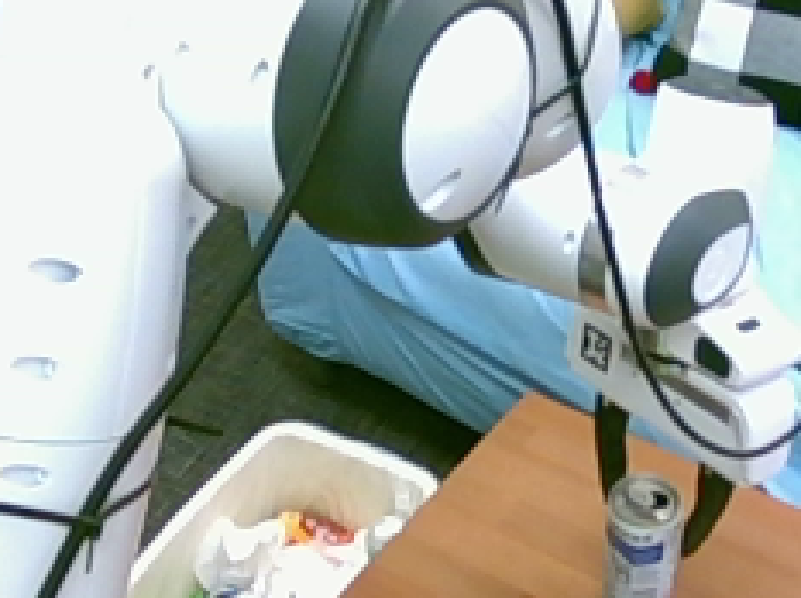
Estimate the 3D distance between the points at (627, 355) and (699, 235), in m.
0.208
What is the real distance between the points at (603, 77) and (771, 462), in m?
0.393
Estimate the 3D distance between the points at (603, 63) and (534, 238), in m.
0.235
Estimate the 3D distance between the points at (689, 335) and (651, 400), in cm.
9.1
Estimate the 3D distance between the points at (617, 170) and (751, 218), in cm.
8.9
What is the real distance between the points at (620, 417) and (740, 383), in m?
0.160
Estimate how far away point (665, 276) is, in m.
0.796
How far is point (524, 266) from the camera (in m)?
0.846
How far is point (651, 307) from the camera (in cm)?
81.1
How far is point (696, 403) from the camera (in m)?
0.950
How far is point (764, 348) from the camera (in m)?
0.895
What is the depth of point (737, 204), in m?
0.820
